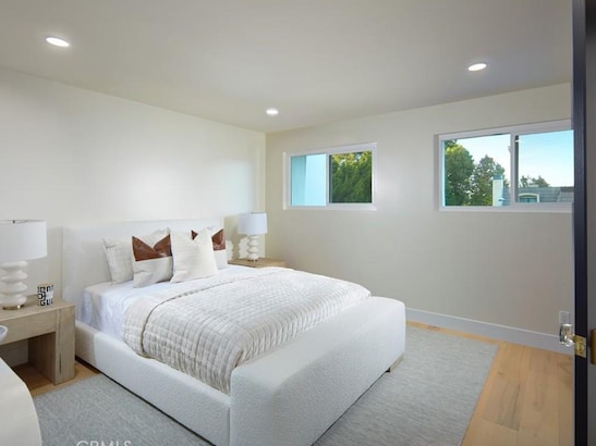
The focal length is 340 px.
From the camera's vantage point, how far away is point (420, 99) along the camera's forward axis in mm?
3394

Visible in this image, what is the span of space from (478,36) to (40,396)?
3704 mm

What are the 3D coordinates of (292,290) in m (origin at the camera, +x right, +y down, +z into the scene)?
(-0.05, 0.53, 2.58)

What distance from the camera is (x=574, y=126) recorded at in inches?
37.8

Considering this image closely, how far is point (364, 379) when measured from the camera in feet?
7.32

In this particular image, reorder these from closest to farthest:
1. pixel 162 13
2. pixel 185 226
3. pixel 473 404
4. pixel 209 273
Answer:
pixel 162 13, pixel 473 404, pixel 209 273, pixel 185 226

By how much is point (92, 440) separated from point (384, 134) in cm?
378

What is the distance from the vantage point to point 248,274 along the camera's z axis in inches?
124

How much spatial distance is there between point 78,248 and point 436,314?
3.62m

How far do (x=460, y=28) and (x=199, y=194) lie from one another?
123 inches

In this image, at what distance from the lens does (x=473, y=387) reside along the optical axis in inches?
96.5

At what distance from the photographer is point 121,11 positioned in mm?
1823

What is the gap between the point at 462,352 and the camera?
3.02 m

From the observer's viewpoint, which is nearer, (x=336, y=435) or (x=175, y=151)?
(x=336, y=435)

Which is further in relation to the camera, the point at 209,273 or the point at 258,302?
the point at 209,273

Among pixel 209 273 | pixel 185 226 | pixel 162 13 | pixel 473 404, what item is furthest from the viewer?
pixel 185 226

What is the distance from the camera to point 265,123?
4.38 m

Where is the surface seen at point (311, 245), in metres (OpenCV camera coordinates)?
(0.17, 0.31, 4.62)

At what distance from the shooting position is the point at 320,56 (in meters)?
2.41

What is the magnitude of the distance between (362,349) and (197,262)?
5.41ft

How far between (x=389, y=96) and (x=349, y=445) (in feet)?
9.59

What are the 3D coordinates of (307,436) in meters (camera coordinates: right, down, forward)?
(0.05, 1.10, 1.72)
